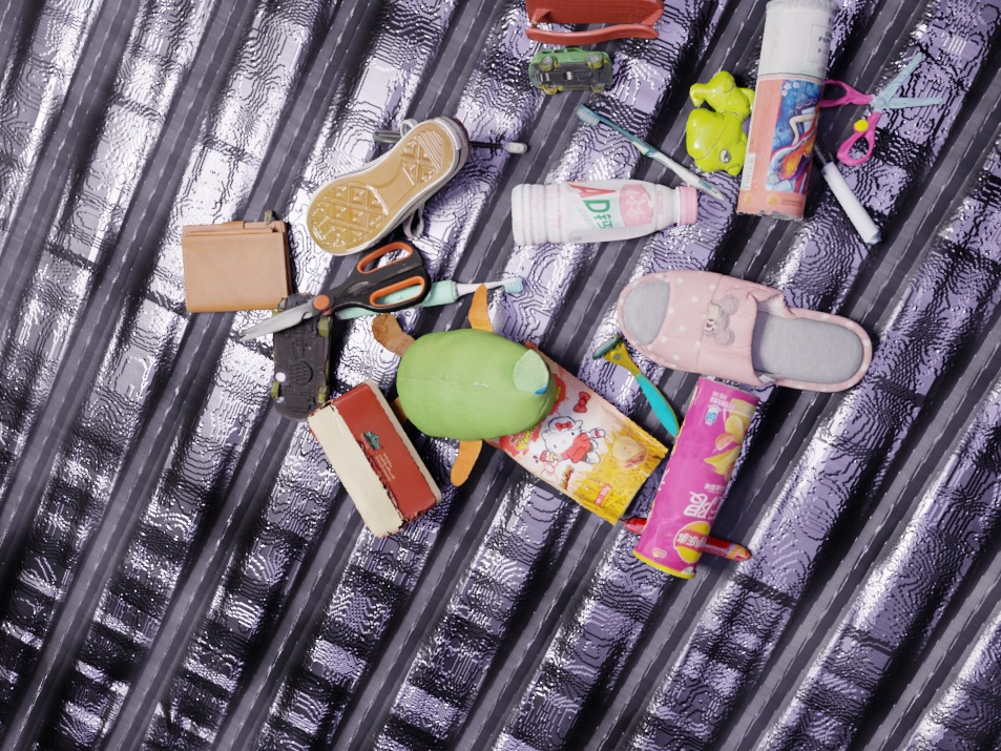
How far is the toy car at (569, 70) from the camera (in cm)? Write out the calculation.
Edge pixels: (527, 72), (612, 68)
Actual size parallel to the image plane ≈ 9.2 cm
Apparent size = √((612 − 527)² + (72 − 68)²) = 85 px
Focal length ≈ 960 px
Distance from the camera = focal length × actual size / apparent size = 960 × 9.2 / 85 = 103.9 cm
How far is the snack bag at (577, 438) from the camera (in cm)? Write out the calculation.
Edge pixels: (542, 356), (667, 447)
Actual size parallel to the image plane ≈ 17.6 cm
Apparent size = √((667 − 542)² + (447 − 356)²) = 155 px
Distance from the camera = focal length × actual size / apparent size = 960 × 17.6 / 155 = 109.0 cm
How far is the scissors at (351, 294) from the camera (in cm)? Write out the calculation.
Edge pixels: (240, 333), (427, 271)
Actual size parallel to the image plane ≈ 22.7 cm
Apparent size = √((427 − 240)² + (333 − 271)²) = 197 px
Distance from the camera = focal length × actual size / apparent size = 960 × 22.7 / 197 = 110.6 cm
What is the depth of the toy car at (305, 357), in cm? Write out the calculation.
Edge pixels: (304, 294), (297, 420)
Actual size parallel to the image plane ≈ 15.0 cm
Apparent size = √((304 − 297)² + (420 − 294)²) = 126 px
Distance from the camera = focal length × actual size / apparent size = 960 × 15.0 / 126 = 114.3 cm
